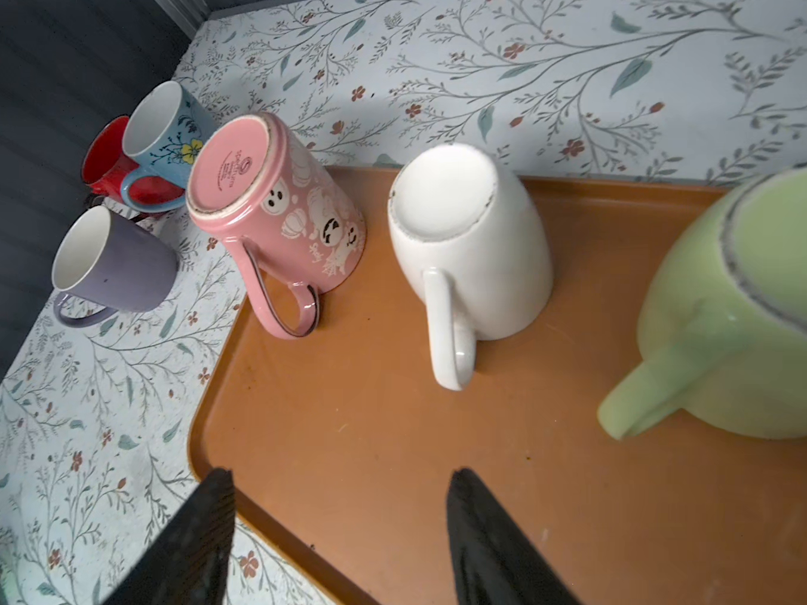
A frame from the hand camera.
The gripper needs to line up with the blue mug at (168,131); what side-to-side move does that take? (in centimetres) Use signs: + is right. -16.1
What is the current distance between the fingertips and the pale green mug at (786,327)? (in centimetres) 13.0
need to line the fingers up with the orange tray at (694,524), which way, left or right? right
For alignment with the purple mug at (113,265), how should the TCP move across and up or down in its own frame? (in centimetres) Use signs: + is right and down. [-22.1, 8.3]
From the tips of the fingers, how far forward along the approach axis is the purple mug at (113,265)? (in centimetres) 27.4
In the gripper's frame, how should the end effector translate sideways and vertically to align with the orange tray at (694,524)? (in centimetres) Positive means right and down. [15.5, 8.9]
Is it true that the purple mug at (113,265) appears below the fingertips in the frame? no
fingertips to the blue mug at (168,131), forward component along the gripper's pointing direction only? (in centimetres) 30.9
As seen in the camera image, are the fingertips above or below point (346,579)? above
